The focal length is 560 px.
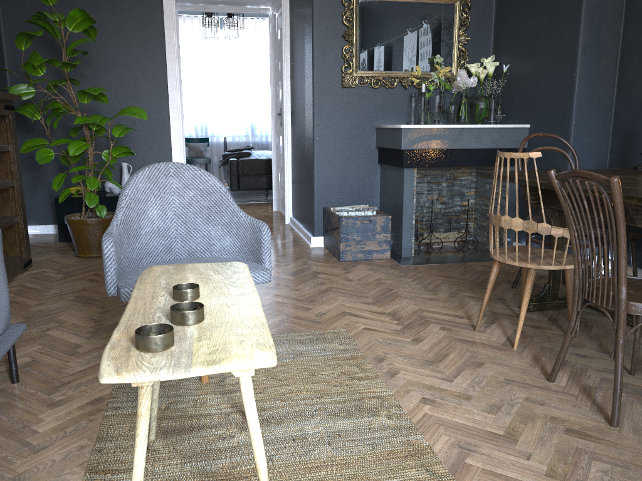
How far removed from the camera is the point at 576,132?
3639mm

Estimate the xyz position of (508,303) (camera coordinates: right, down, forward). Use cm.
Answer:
(104, 30, 307)

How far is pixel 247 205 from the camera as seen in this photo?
7.03 m

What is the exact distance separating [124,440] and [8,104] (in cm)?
280

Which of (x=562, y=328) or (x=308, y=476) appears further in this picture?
(x=562, y=328)

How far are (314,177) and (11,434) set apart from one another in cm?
307

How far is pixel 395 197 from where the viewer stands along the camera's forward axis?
4.23m

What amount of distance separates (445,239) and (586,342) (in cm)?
199

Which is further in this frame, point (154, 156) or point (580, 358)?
point (154, 156)

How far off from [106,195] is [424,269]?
2.82 meters

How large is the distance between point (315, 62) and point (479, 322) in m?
2.54

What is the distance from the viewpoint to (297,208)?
527 centimetres

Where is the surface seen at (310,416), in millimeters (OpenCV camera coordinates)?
(-37, 561, 1862)

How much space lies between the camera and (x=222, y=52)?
9826mm

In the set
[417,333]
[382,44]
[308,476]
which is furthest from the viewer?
[382,44]

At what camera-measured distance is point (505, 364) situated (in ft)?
7.46

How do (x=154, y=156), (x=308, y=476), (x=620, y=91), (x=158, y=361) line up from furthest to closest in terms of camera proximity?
(x=154, y=156), (x=620, y=91), (x=308, y=476), (x=158, y=361)

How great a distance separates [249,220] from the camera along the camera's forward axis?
7.59ft

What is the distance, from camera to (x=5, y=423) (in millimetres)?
1833

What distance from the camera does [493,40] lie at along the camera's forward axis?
4.52 metres

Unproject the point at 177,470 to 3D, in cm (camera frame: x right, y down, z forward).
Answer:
(-41, 63, 157)

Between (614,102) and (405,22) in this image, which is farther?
(405,22)

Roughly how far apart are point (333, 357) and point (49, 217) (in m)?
3.88
